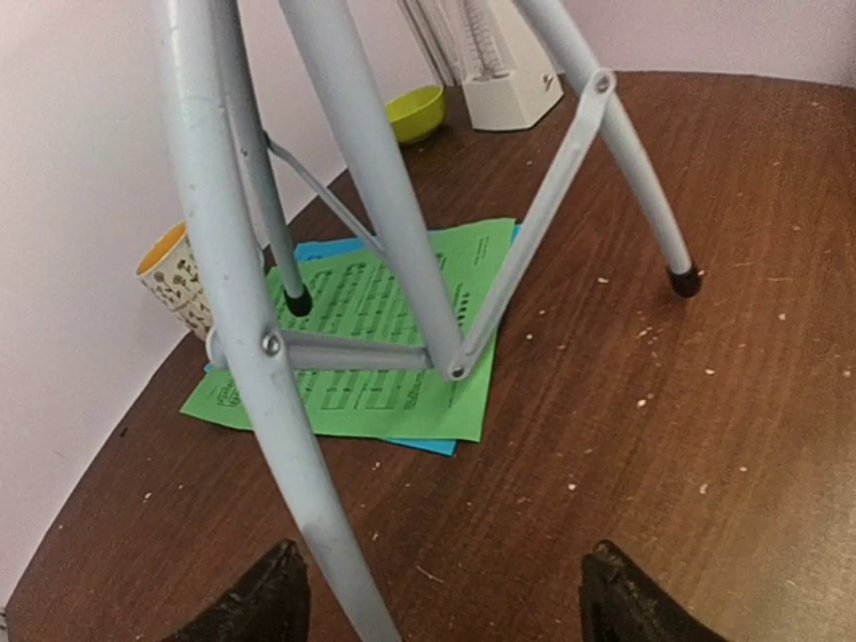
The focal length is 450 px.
- Exercise: find the lateral displacement from the fingertips to the green sheet located at 361,304. Use inches. Roughly is fine.
- 3 inches to the left
- How far forward of the tool tip is the green sheet located at 361,304, along the tool axis, in inches? Roughly is fine.
- 12 inches
